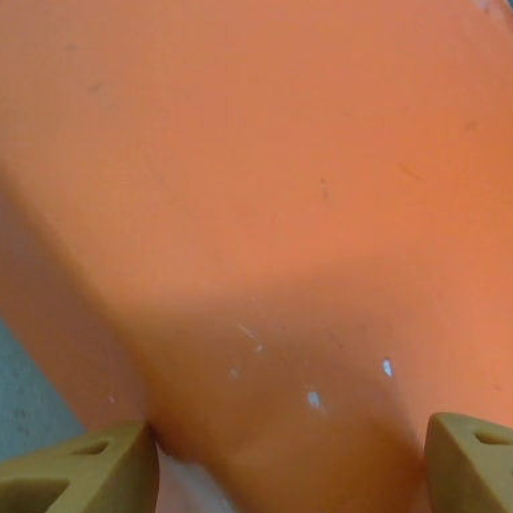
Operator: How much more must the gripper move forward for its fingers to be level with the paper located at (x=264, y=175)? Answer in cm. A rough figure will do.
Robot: 2 centimetres
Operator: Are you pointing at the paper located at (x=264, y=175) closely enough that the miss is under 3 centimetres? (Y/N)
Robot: N
